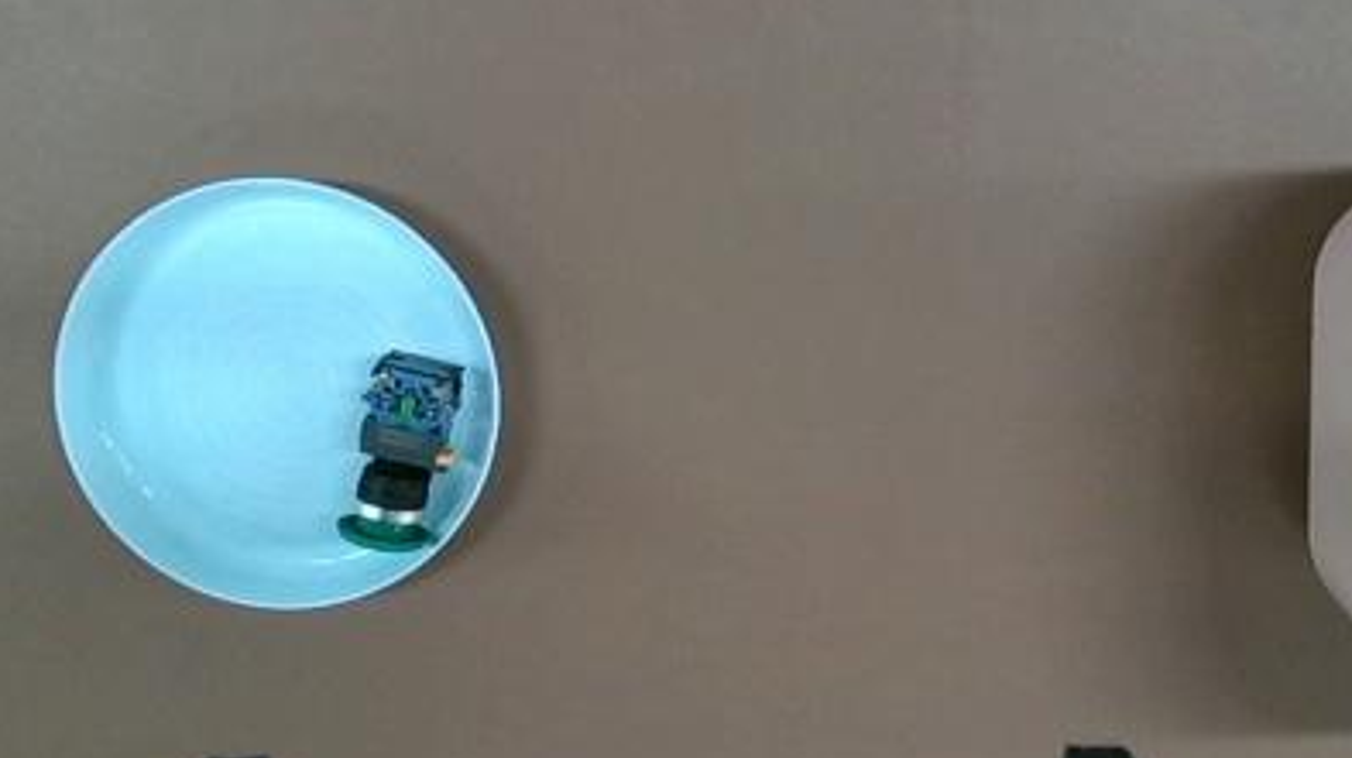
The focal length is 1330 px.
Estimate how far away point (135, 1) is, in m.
0.545
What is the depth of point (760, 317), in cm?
56.7
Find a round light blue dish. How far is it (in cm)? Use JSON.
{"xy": [221, 334], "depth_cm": 56.4}
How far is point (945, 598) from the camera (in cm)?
58.7
